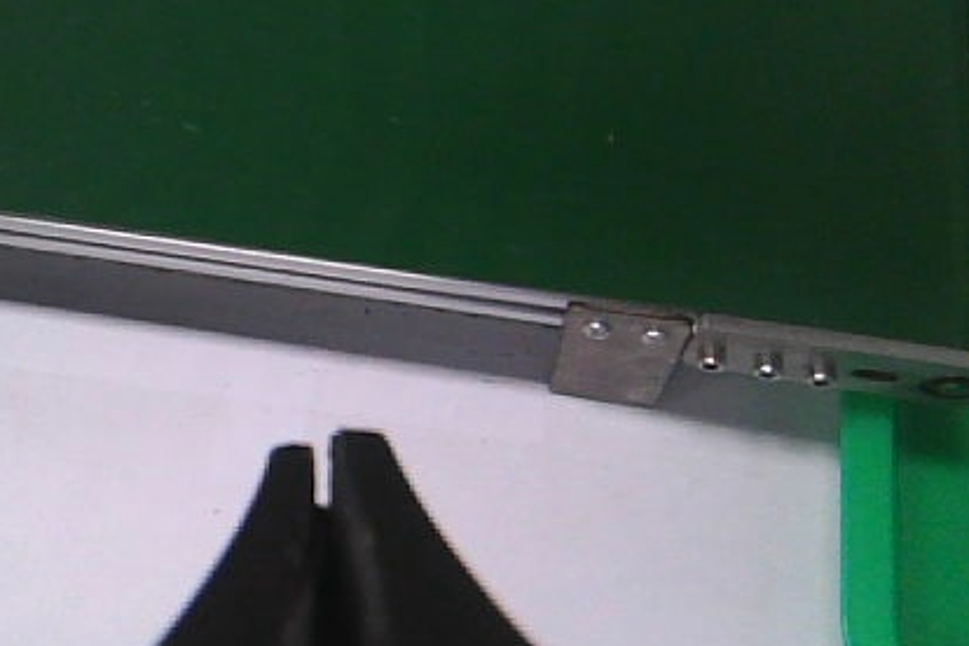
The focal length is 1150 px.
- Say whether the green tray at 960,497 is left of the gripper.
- no
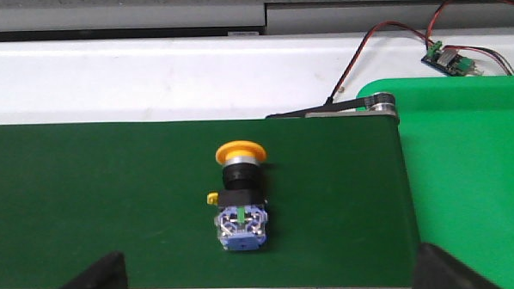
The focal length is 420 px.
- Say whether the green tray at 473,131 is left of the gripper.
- no
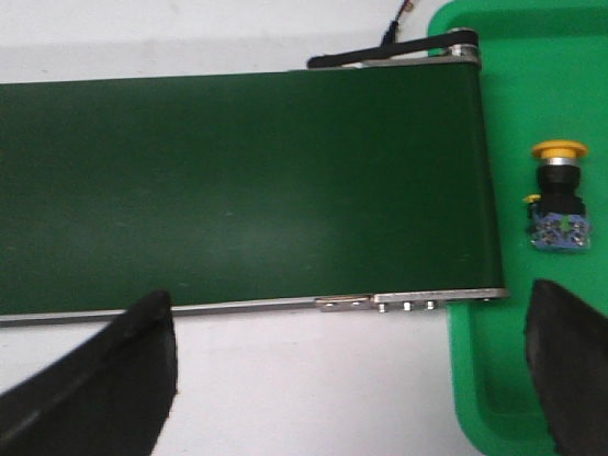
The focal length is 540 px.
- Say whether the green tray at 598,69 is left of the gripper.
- no
